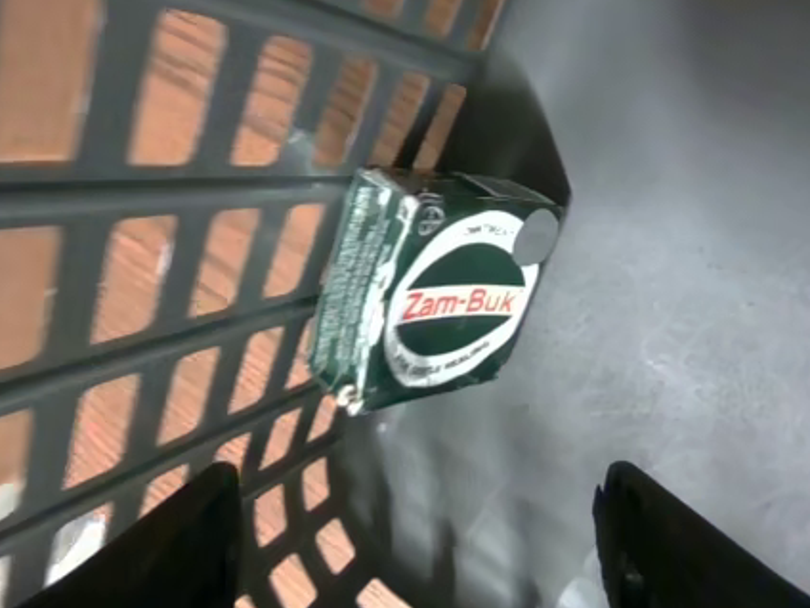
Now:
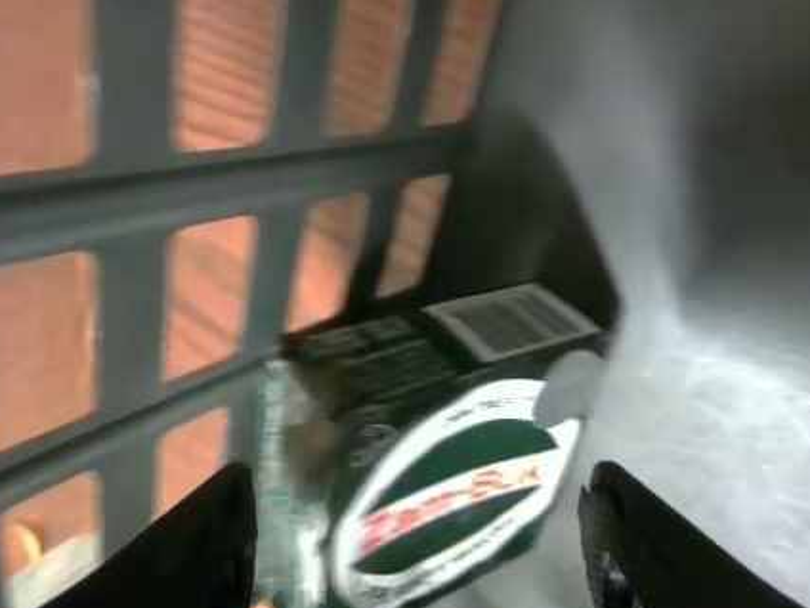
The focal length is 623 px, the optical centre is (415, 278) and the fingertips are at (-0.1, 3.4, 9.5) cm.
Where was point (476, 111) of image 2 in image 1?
[489, 51]
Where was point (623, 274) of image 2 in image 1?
[572, 175]
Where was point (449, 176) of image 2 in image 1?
[466, 92]
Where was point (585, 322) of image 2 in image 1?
[548, 200]
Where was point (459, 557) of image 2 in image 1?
[450, 365]
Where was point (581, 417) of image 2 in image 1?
[540, 265]
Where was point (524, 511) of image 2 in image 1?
[495, 338]
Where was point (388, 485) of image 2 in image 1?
[428, 268]
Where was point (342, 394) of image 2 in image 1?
[420, 184]
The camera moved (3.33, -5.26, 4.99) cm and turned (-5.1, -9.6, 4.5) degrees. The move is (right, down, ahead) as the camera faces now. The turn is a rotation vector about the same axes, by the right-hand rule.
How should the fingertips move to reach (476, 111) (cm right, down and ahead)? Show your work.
Same point in image 1: (489, 51)
Lens distortion: small
Corrected for the turn = (489, 51) rotated by (5.1, 9.6, -4.5) degrees = (581, -33)
Parallax in y = -33 - 111 = -144 px
Pixels from centre = -33 - 278 = -311 px
Depth = (focal length * move down - pixels from centre * move ahead) / parallax = (623 * (-5.26) - (-311) * 4.99) / (-144) = (-3276.98 - (-1551.89)) / (-144) = -1725.09 / (-144) = 12.0 cm
Right of the camera = (x - centre x) * depth / focal length = (476 - 415) * 12.0 / 623 = 1.2 cm
Down from the camera = (y - centre y) * depth / focal length = (111 - 278) * 12.0 / 623 = -3.2 cm
From the fingertips = (right, down, depth) - fingertips = (1.2, -3.2, 12.0) - (-0.1, 3.4, 9.5) = (1.3, -6.6, 2.5) cm
Between the fingers? no
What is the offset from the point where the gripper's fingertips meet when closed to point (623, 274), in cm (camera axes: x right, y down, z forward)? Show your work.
Same point in image 1: (572, 175)
Lens distortion: small
Corrected for the turn = (572, 175) rotated by (5.1, 9.6, -4.5) degrees = (682, 92)
Parallax in y = 92 - 274 = -182 px
Pixels from centre = 92 - 278 = -186 px
Depth = (focal length * move down - pixels from centre * move ahead) / parallax = (623 * (-5.26) - (-186) * 4.99) / (-182) = (-3276.98 - (-928.14)) / (-182) = -2348.84 / (-182) = 12.9 cm
Right of the camera = (x - centre x) * depth / focal length = (623 - 415) * 12.9 / 623 = 4.3 cm
Down from the camera = (y - centre y) * depth / focal length = (274 - 278) * 12.9 / 623 = -0.1 cm
From the fingertips = (right, down, depth) - fingertips = (4.3, -0.1, 12.9) - (-0.1, 3.4, 9.5) = (4.4, -3.5, 3.4) cm
Between the fingers? no
